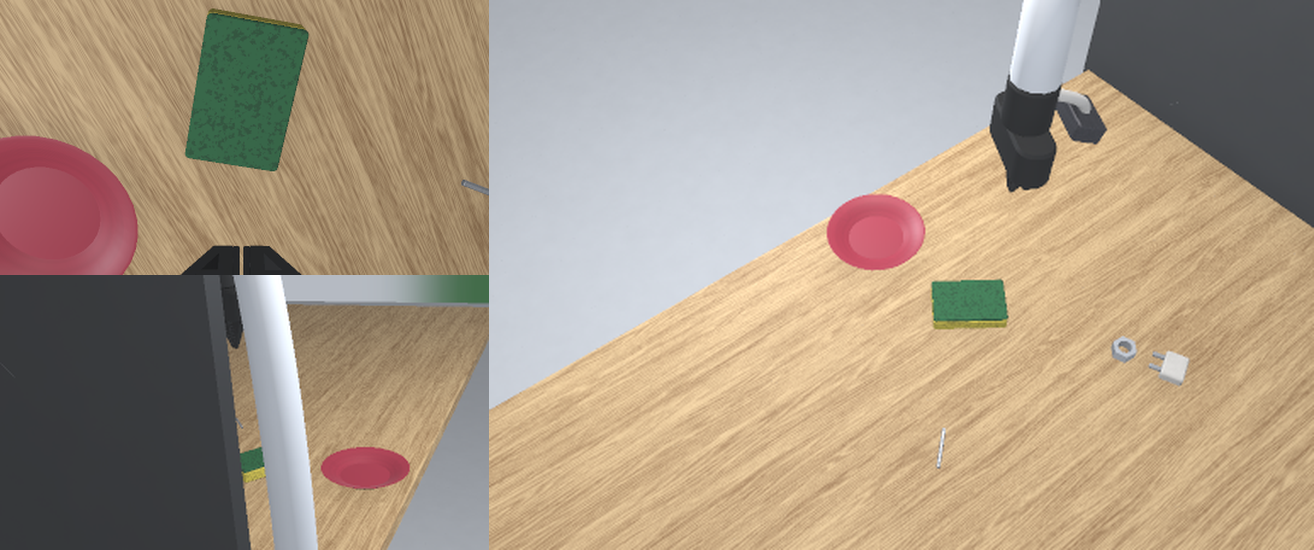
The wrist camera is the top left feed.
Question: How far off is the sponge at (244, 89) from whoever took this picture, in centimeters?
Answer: 34.2 cm

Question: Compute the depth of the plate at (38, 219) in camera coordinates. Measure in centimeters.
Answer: 40.8 cm

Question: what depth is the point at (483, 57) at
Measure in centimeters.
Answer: 36.6 cm

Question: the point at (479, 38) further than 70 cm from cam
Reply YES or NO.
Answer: NO

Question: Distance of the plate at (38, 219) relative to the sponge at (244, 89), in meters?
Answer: 0.220 m

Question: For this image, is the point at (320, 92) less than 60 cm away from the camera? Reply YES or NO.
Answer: YES

